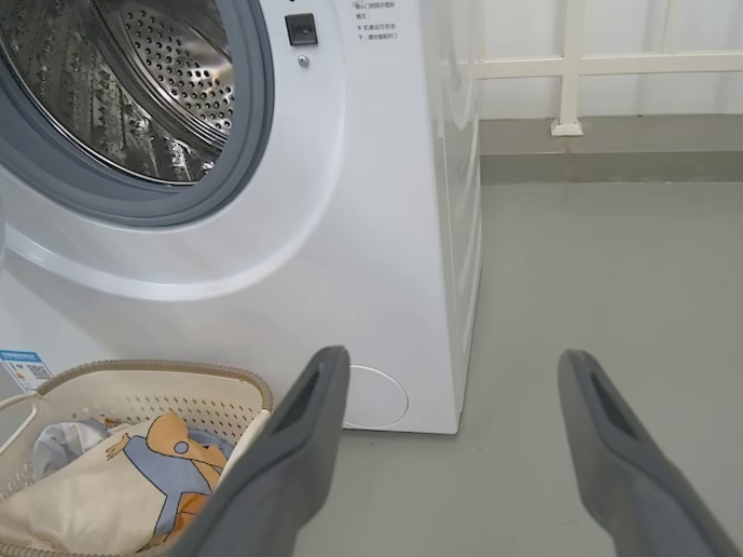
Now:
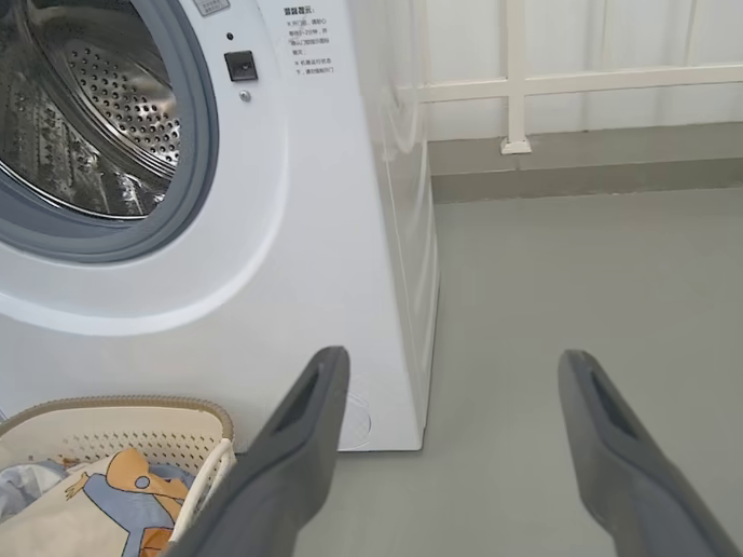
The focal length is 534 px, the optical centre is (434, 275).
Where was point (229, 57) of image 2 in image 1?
[289, 20]
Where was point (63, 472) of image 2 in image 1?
[104, 431]
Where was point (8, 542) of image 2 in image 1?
[49, 497]
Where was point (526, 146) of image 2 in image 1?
[578, 128]
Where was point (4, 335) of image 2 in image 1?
[54, 294]
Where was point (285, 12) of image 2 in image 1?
out of view
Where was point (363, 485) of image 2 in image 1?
[394, 467]
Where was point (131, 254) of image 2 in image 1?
[179, 219]
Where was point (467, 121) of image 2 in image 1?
[516, 101]
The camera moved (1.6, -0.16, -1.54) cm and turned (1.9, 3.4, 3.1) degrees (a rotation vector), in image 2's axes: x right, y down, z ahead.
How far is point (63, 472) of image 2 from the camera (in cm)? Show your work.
Match in image 1: (104, 431)
Lens distortion: small
Without the rotation = (104, 431) rotated by (-1.9, -3.4, -3.1) degrees = (64, 477)
Shift in y = 477 - 472 = 5 px, too small to triangulate
Estimated depth ≈ 55.4 cm
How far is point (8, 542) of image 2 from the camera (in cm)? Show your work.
Match in image 1: (49, 497)
Lens distortion: too large to triangulate
Estimated depth ≈ 46.6 cm
